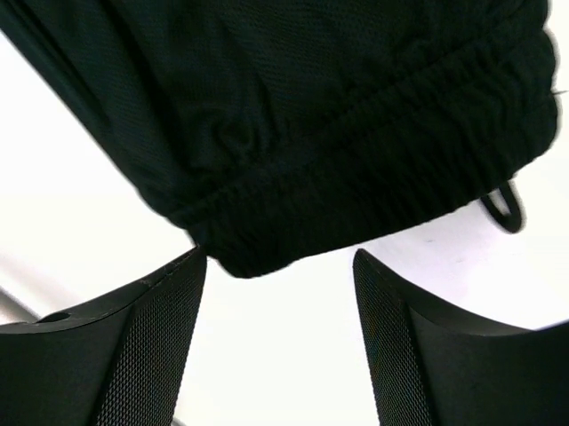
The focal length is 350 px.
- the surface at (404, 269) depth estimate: 201 mm.
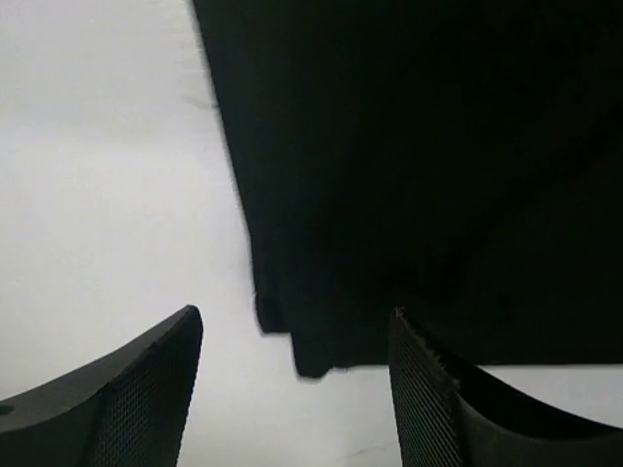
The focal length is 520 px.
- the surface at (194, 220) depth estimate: 206 mm.
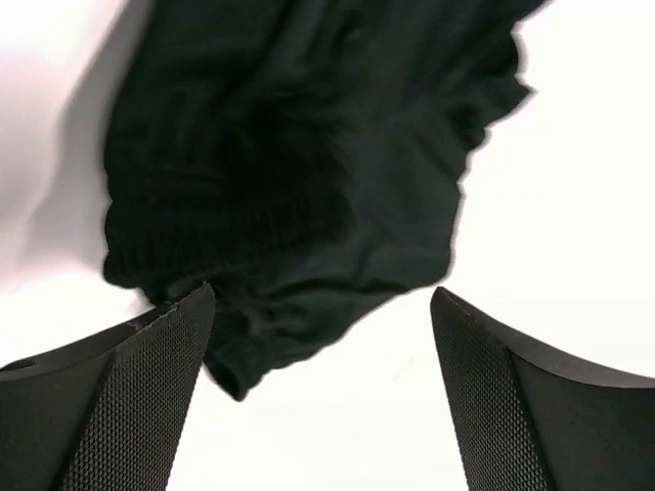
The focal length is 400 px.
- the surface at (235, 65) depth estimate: 192 mm.
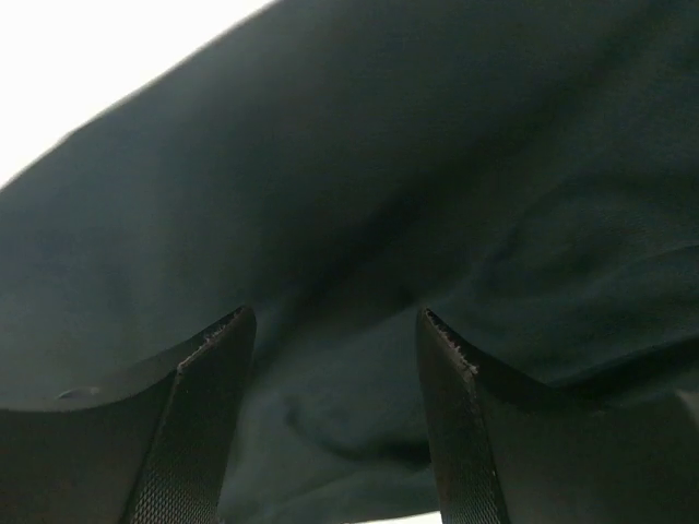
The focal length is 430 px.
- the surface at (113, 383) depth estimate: 82 mm.
